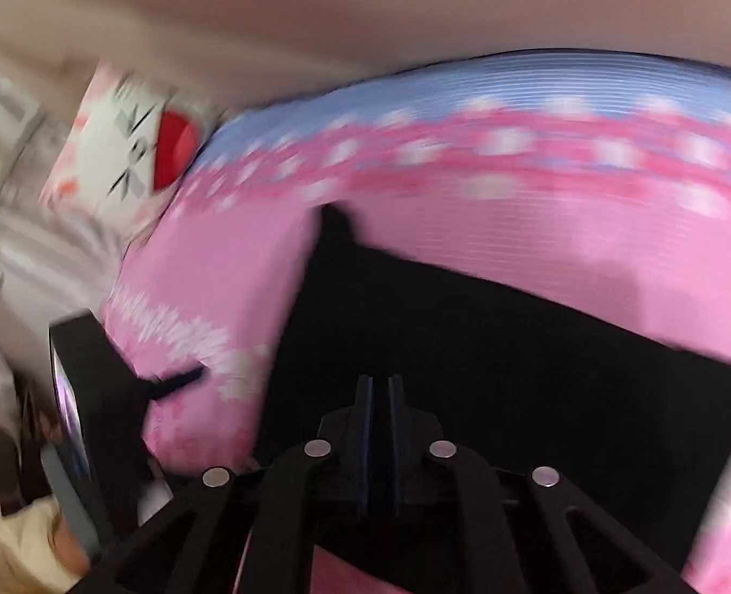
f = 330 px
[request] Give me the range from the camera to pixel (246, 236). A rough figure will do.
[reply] That's 38 centimeters.
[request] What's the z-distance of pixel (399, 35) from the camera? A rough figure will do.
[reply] That's 27 centimeters.
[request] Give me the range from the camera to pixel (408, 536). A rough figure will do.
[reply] 16 centimeters.
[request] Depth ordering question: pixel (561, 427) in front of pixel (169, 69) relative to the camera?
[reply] yep
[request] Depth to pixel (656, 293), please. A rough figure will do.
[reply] About 15 centimeters.
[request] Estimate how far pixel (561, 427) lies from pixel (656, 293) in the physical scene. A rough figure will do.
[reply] I get 11 centimeters.
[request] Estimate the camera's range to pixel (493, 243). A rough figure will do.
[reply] Somewhere near 22 centimeters.
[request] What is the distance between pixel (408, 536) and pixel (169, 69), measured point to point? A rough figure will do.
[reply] approx 71 centimeters
